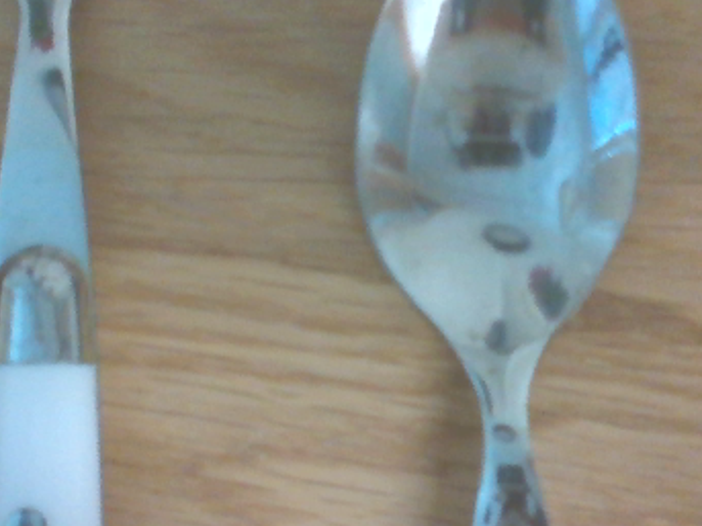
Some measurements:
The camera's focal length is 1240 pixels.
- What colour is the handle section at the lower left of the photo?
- White
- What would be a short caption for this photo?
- Shiny cutlery on a wooden surface
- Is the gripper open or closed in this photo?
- It can't be determined, because no gripper fingers are visible.
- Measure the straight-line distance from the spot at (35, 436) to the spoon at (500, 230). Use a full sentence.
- Between the spot at (35, 436) and the spoon at (500, 230), the distance is 2.3 inches.
